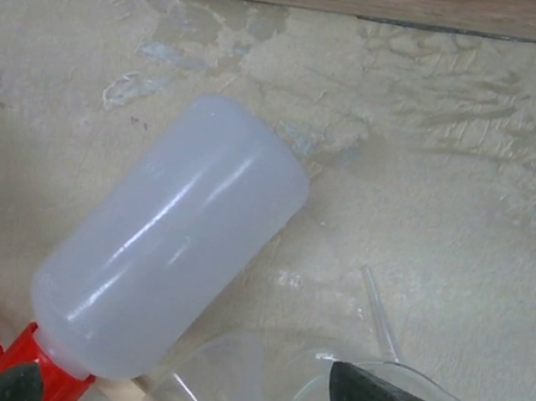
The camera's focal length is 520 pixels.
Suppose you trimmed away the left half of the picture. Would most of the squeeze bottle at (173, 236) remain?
No.
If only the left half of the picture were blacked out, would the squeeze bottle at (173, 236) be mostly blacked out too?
Yes.
